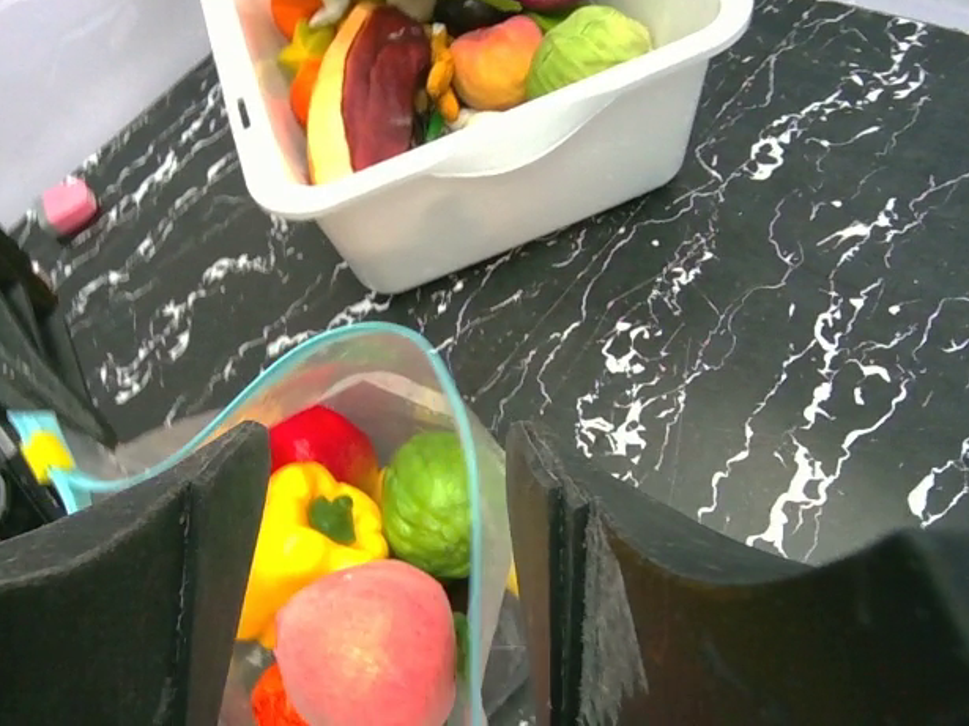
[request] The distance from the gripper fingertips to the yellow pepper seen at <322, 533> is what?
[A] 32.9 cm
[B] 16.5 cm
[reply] [B] 16.5 cm
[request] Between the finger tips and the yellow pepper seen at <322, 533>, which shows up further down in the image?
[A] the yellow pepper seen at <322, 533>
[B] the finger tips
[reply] [A] the yellow pepper seen at <322, 533>
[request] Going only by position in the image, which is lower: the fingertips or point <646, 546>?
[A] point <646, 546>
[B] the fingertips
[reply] [A] point <646, 546>
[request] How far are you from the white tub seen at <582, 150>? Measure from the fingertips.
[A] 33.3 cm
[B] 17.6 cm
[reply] [A] 33.3 cm
